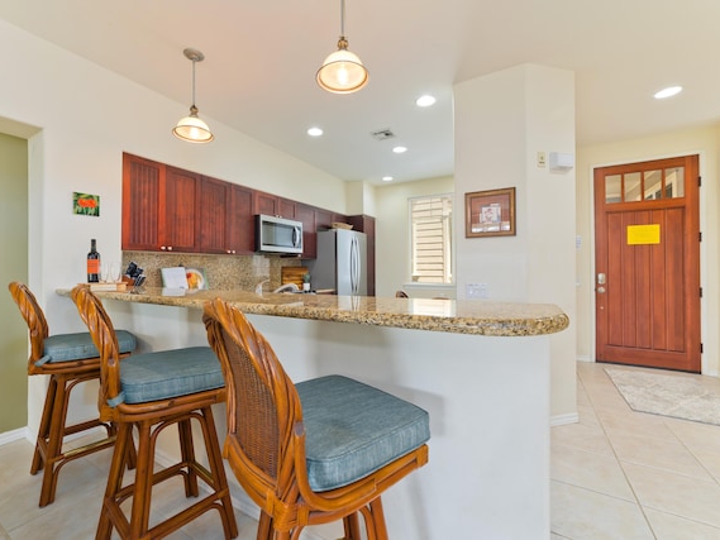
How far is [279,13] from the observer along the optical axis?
2.03 metres

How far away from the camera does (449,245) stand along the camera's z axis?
5574mm

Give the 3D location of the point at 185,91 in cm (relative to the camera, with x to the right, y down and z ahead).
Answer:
(-152, -155, 286)

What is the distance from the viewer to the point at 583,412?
2796 millimetres

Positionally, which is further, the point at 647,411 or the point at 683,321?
the point at 683,321

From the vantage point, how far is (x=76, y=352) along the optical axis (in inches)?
66.9

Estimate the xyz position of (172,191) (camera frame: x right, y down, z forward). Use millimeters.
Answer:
(-1694, -708, 2967)

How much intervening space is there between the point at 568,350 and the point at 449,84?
2406mm

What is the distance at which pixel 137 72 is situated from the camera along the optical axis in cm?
258

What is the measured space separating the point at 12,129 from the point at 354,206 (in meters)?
4.20

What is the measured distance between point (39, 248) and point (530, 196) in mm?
3541

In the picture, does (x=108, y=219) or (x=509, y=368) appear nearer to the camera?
(x=509, y=368)

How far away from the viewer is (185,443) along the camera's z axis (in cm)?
151

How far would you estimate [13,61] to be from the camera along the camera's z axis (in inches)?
81.2

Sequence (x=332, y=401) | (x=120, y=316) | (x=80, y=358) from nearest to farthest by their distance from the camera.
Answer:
1. (x=332, y=401)
2. (x=80, y=358)
3. (x=120, y=316)

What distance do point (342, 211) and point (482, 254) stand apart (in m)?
3.26

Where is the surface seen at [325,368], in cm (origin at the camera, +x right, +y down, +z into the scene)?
(-14, 40, 135)

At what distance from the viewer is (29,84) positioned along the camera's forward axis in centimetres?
213

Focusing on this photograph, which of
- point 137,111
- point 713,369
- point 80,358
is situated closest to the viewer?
point 80,358

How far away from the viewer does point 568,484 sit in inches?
73.3

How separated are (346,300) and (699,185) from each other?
15.4 feet

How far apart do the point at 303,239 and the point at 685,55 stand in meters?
3.98

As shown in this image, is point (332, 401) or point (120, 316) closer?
point (332, 401)
